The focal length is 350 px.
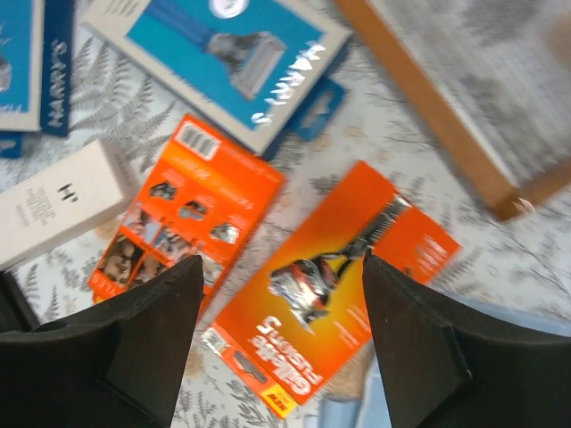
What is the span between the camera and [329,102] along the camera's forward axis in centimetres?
27.0

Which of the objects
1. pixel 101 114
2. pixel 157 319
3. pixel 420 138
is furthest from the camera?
pixel 101 114

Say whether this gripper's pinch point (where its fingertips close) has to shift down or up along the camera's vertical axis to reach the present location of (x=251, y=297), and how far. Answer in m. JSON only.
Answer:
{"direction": "down", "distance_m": 0.045}

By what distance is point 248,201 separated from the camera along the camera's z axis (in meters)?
0.278

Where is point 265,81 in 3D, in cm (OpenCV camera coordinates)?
(-1.5, -10.2, 26.3)

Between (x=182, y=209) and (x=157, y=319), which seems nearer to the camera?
(x=157, y=319)

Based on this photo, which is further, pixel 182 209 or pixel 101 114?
pixel 101 114

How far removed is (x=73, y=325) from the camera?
76 millimetres

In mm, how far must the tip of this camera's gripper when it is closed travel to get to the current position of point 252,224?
133

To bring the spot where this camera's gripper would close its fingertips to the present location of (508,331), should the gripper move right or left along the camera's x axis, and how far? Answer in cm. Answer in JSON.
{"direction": "right", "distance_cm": 4.7}

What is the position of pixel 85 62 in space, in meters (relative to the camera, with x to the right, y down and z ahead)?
(-0.188, -0.145, 0.325)

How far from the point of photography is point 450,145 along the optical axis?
0.253 metres

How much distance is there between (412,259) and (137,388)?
0.219 metres

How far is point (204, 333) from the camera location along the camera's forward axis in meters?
0.298

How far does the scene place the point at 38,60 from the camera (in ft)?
0.965

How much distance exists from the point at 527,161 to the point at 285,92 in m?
0.194

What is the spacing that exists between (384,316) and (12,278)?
385 millimetres

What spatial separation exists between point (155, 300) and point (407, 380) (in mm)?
72

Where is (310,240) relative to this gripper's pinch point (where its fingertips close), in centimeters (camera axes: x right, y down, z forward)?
(2.0, -0.2, 12.4)

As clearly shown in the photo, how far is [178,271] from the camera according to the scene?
0.121 m

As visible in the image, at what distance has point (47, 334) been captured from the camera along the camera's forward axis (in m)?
0.066

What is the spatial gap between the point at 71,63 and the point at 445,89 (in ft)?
1.100

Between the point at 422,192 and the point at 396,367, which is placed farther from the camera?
the point at 422,192

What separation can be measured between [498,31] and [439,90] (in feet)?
0.199

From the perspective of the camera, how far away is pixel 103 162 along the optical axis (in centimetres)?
28.8

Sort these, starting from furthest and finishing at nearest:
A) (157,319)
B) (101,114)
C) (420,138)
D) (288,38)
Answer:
(101,114) > (420,138) > (288,38) > (157,319)

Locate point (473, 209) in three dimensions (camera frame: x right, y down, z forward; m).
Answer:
(0.148, -0.006, 0.275)
